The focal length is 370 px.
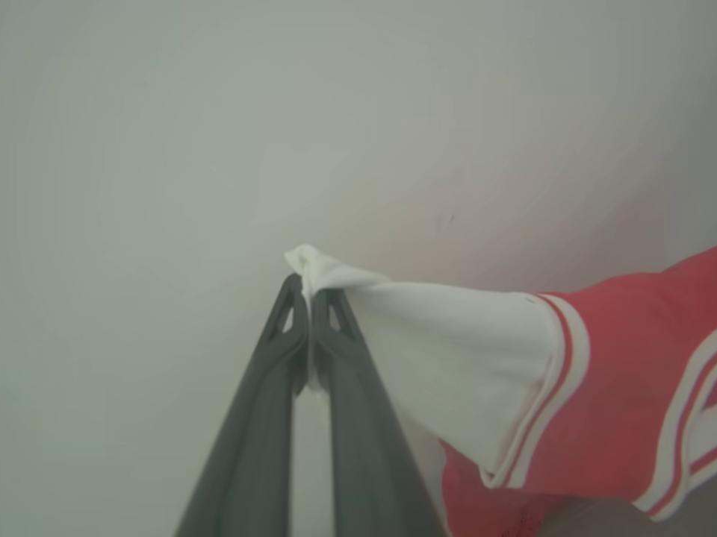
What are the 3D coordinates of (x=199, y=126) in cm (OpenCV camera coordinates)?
(-9.8, -8.9, 21.7)

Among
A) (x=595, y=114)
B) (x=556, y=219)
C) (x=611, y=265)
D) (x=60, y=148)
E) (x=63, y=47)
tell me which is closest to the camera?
(x=63, y=47)

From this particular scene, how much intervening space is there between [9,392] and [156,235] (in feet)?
0.643

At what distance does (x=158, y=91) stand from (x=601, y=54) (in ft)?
0.953

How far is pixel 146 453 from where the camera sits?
33.0 cm

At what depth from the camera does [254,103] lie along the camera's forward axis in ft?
0.716

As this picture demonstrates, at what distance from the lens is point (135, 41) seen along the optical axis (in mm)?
190

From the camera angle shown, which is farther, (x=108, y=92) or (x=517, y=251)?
(x=517, y=251)

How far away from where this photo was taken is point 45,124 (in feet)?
0.646

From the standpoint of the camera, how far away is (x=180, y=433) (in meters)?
0.327

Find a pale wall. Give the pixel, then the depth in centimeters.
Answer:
(151, 149), 21.6 centimeters

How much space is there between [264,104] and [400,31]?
0.094 metres

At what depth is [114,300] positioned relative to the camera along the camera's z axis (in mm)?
255

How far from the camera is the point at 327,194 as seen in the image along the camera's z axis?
0.254m

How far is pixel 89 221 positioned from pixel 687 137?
448 mm

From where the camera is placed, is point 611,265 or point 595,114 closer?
point 595,114

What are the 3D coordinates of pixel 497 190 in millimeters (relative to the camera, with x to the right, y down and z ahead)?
(103, -59, 280)

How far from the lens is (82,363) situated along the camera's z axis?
273 millimetres

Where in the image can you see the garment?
(635, 387)
